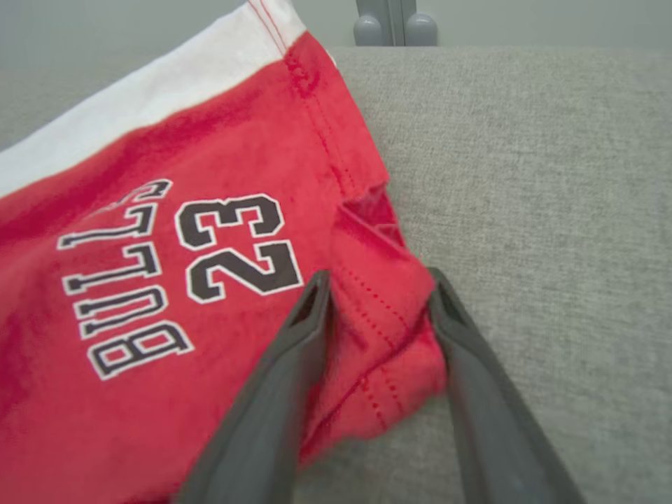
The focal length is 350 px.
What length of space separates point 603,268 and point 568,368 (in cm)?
3.7

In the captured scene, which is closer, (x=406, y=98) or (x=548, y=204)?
(x=548, y=204)

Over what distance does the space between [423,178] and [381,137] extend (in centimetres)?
3.2

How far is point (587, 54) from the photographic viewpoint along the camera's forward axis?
0.520 ft

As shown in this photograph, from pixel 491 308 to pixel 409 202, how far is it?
0.05 metres

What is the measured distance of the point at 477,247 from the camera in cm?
11.7

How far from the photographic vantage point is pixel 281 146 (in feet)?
0.52

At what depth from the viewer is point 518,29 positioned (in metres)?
0.38

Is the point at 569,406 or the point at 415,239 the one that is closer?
the point at 569,406

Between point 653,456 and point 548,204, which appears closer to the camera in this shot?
point 653,456

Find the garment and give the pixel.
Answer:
(126, 281)

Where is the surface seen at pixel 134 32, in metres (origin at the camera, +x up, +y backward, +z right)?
(0.362, -0.579, -0.331)

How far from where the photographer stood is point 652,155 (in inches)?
4.84

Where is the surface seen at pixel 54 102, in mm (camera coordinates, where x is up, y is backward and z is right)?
(107, -254, -201)

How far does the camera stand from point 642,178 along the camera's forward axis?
4.65 inches

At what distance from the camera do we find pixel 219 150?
156 mm

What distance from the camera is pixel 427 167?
0.466ft

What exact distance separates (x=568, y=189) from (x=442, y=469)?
106mm
